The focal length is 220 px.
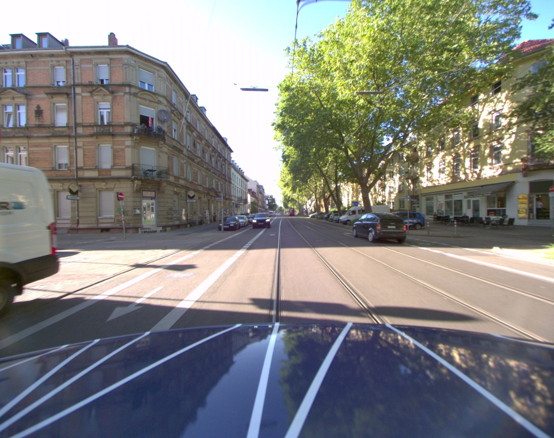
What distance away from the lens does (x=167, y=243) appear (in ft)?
41.6

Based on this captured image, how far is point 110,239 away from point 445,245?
67.8 feet

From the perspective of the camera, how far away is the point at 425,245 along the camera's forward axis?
1053 cm

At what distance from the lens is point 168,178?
20.3 metres

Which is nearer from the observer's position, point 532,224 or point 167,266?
point 167,266

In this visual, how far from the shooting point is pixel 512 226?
61.0 ft

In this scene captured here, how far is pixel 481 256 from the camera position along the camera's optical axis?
7.95 m

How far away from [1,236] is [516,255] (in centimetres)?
1410

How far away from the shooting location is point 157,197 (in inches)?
761

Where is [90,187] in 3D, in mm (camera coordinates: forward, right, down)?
(17892, -15570, -2631)

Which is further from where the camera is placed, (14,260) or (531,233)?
(531,233)

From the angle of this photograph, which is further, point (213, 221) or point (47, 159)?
point (213, 221)

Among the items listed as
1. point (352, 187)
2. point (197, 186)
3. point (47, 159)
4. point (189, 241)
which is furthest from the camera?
point (352, 187)

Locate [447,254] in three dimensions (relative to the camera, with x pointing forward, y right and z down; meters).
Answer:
(8.27, 6.49, 1.37)

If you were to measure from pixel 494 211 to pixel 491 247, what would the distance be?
53.4ft

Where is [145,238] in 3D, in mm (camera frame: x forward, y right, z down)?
(15270, -9378, 1417)

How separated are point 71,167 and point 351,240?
22991 millimetres

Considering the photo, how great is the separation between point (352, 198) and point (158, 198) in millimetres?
53289

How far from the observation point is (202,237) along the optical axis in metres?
16.2

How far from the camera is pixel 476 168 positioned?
77.7 feet

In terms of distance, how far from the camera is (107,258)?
862 centimetres

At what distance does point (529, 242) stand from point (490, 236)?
272 cm

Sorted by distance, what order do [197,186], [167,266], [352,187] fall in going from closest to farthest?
[167,266]
[197,186]
[352,187]
